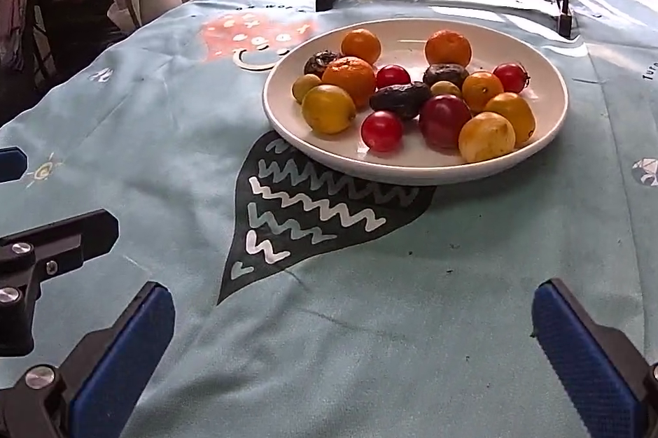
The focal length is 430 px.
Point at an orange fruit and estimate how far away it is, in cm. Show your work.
Location: (444, 45)
Edges: (425, 46), (471, 49)
Span in the image = sqrt((471 - 425)**2 + (49 - 46)**2) = 46 px
Physical span ~ 4.4 cm
Distance = focal length * physical span / span in the image = 430 * 4.4 / 46 = 41.1 cm
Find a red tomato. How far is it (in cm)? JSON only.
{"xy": [382, 130], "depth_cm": 30.2}
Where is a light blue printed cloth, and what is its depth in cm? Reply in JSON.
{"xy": [351, 401], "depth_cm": 18.0}
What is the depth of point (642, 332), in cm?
17.9
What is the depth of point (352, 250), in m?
0.26
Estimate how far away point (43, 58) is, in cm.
168.3
